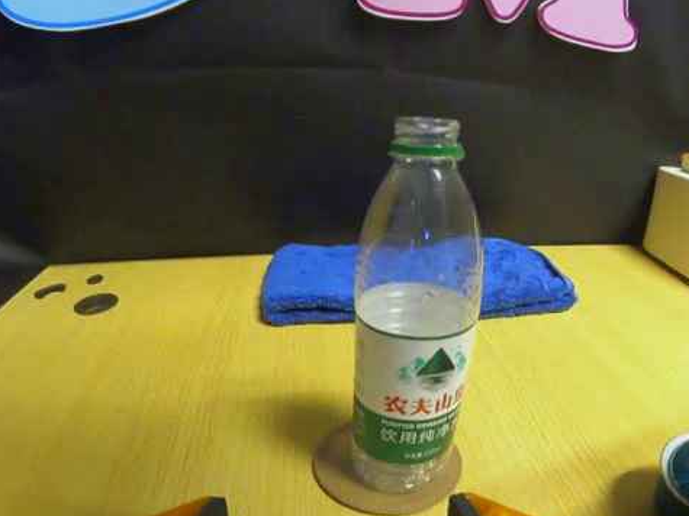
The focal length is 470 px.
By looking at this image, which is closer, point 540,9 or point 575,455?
point 575,455

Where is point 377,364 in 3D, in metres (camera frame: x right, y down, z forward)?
(0.016, 0.056, 0.210)

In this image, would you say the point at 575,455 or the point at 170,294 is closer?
the point at 575,455

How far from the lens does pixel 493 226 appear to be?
584 millimetres

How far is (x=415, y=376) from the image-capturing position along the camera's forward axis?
20.4 centimetres

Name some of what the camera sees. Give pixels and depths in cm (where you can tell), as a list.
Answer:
- round brown coaster (361, 497): 23.9 cm
- wooden table (110, 416): 30.2 cm
- clear water bottle (415, 328)

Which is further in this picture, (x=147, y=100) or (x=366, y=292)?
(x=147, y=100)

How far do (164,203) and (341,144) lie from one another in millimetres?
223

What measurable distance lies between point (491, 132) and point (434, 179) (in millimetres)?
383

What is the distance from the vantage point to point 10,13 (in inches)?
13.23

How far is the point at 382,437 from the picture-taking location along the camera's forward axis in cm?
22.4

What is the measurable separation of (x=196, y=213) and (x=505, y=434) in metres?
0.433

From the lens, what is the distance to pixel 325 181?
53.2 cm

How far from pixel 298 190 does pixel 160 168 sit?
0.164 m

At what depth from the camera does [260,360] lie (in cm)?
38.4

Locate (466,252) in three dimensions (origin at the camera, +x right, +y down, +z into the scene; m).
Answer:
(0.053, -0.003, 0.196)

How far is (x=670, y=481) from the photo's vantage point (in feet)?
0.598

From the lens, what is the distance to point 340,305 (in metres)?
0.436
